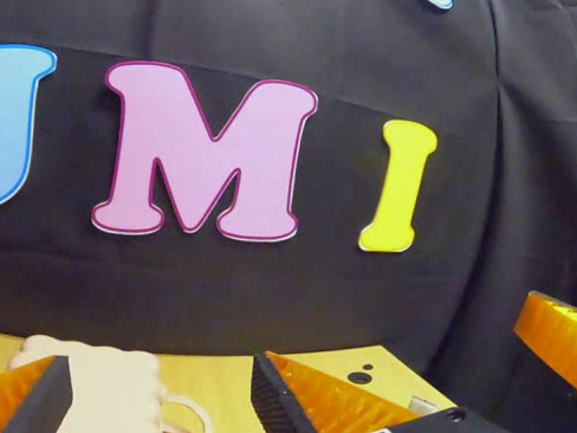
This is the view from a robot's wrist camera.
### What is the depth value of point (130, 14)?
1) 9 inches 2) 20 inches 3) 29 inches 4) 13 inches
2

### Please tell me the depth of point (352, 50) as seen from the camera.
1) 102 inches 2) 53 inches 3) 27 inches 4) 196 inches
3

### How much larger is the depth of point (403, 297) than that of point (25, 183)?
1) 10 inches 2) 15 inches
2

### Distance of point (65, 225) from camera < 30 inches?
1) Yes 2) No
1

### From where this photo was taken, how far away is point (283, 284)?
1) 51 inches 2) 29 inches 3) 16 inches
2

